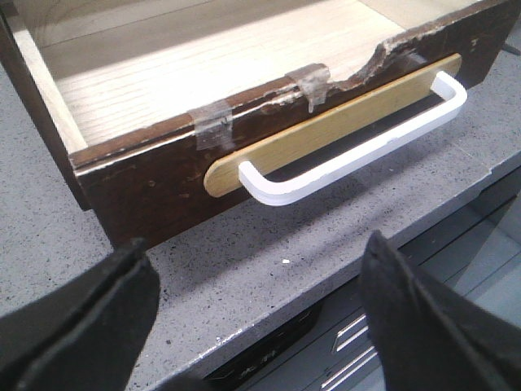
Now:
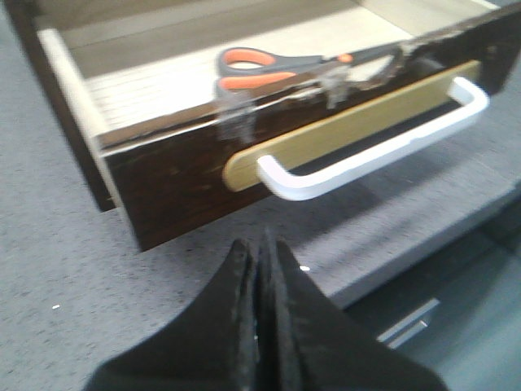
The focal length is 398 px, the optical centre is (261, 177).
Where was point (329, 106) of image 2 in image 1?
[309, 109]
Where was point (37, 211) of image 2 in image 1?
[18, 211]
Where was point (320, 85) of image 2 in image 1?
[300, 88]
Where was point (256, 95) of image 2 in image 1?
[236, 103]
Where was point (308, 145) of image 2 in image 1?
[289, 148]
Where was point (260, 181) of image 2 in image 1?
[241, 185]
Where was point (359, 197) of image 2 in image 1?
[343, 188]
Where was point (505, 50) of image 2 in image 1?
[486, 42]
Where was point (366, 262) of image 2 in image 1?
[351, 254]
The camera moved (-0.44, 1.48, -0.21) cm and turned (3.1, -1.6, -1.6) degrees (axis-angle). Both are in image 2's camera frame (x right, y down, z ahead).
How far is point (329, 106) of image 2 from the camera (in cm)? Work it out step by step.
Same point in image 1: (309, 109)
Lens distortion: small
With the camera's turn undone = (309, 109) rotated by (-3.1, 1.6, 1.6) degrees = (321, 132)
Disparity in y = 132 − 106 = 26 px
Pixels from centre = 132 − 177 = -45 px
Depth = (focal length × move down − pixels from centre × move ahead) ÷ disparity = (398 × 1.48 − (-45) × (-0.21)) ÷ 26 = (589.04 − 9.45) ÷ 26 = 579.59 ÷ 26 = 22.3 cm
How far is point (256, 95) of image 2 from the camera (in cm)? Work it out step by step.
Same point in image 1: (236, 103)
Lens distortion: small
With the camera's turn undone = (236, 103) rotated by (-3.1, 1.6, 1.6) degrees = (249, 125)
Disparity in y = 125 − 95 = 30 px
Pixels from centre = 125 − 177 = -52 px
Depth = (focal length × move down − pixels from centre × move ahead) ÷ disparity = (398 × 1.48 − (-52) × (-0.21)) ÷ 30 = (589.04 − 10.92) ÷ 30 = 578.12 ÷ 30 = 19.3 cm
